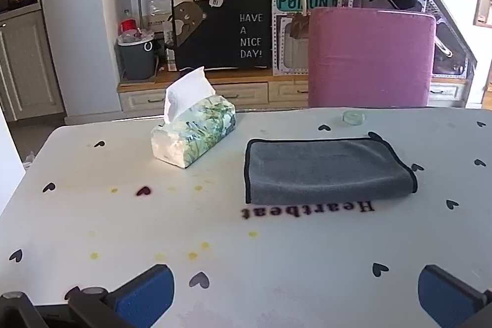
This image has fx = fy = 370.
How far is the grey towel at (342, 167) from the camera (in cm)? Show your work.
Real size: about 29.9 cm
Endpoints: (244, 173), (405, 164)
Size in the image = sqrt((405 - 244)^2 + (173 - 164)^2) = 161 px
Distance = focal length * real size / size in the image = 370 * 29.9 / 161 = 68.7 cm
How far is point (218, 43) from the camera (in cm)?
216.2
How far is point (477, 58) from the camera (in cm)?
231.0
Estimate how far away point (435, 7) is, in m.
2.05
